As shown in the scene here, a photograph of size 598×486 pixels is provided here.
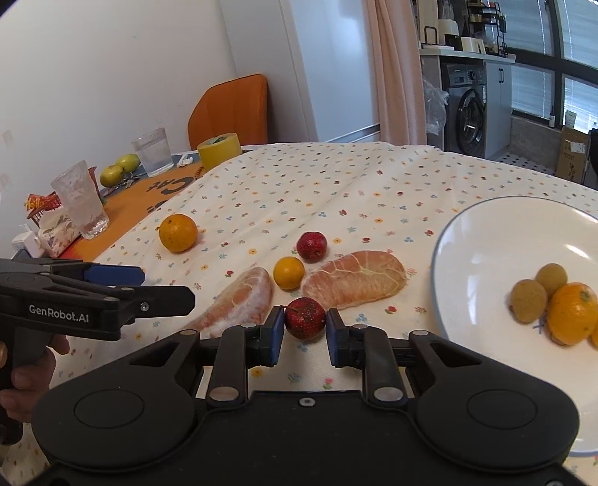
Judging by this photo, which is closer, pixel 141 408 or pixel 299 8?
pixel 141 408

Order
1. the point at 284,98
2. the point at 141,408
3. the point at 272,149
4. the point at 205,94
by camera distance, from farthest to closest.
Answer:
the point at 205,94 → the point at 284,98 → the point at 272,149 → the point at 141,408

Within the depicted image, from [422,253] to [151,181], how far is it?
0.58m

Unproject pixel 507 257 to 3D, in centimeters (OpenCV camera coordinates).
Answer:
(15.8, 1.0, 16.9)

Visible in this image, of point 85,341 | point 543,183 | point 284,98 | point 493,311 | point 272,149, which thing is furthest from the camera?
point 284,98

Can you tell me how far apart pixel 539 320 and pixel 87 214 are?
1.929ft

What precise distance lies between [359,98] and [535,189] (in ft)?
2.83

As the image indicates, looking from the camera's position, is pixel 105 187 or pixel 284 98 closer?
pixel 105 187

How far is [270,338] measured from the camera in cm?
10.1

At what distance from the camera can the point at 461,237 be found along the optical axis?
0.559 ft

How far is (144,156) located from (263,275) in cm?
54.3

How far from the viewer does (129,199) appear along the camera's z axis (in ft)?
1.66

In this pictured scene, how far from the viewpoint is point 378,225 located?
25.6 cm

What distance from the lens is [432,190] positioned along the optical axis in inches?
11.22

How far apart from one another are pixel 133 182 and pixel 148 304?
0.61 m

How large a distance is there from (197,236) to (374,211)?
189 millimetres

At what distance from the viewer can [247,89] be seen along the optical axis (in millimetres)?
972

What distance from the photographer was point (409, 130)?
3.476ft

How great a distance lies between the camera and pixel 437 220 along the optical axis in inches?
9.43

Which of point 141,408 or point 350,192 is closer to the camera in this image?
point 141,408

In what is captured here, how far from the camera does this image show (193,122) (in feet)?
3.75

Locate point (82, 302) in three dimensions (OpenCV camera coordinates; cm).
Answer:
(-9.5, 2.6, 9.4)

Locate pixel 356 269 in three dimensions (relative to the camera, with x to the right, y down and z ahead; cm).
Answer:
(3.9, 1.8, 18.9)
